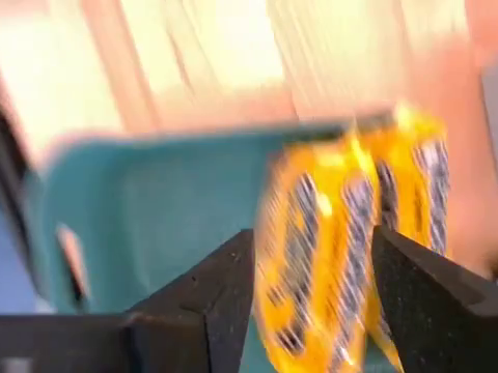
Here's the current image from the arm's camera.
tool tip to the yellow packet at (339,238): 6.3cm
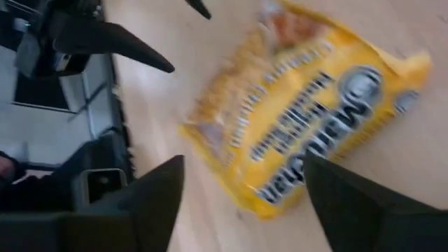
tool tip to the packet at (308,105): 5.6cm
